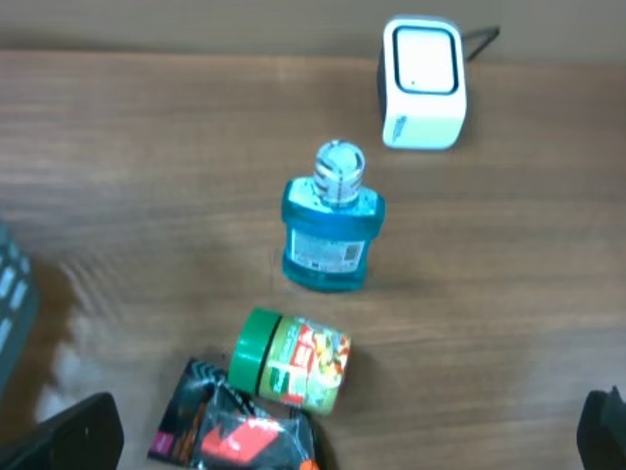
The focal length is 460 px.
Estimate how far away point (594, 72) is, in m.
0.649
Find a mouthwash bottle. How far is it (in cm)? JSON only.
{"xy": [333, 211], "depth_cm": 31.9}
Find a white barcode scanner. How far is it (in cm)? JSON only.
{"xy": [422, 58], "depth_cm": 49.9}
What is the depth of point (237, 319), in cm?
41.4
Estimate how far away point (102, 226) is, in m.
0.441
